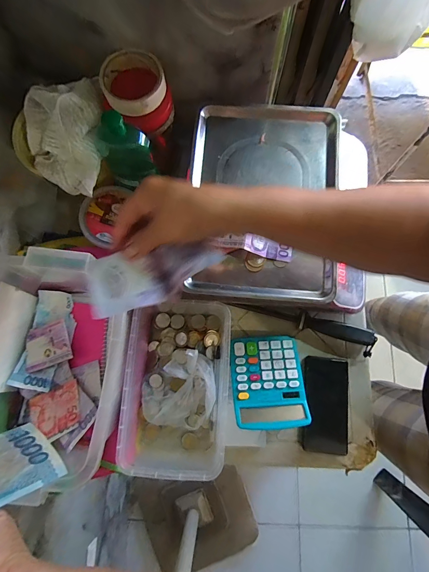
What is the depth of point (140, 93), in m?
0.409
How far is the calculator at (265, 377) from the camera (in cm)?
48.8
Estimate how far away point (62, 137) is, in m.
0.410
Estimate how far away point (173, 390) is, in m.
0.443
